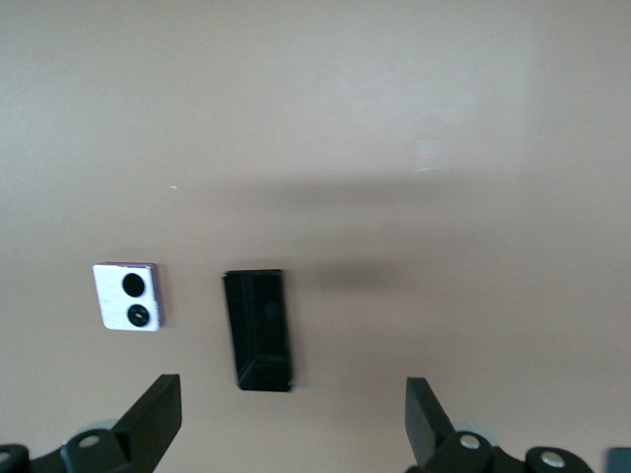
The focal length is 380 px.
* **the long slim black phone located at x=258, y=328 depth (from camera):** 46 centimetres.
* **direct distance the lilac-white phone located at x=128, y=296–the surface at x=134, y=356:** 10 centimetres.
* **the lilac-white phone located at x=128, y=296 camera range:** 46 centimetres.
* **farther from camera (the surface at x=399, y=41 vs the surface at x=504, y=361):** The surface at x=504, y=361.
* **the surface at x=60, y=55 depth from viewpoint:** 41 centimetres.
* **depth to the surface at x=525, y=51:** 35 centimetres.
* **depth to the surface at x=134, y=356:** 51 centimetres.
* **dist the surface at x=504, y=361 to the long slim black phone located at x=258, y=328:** 29 centimetres.
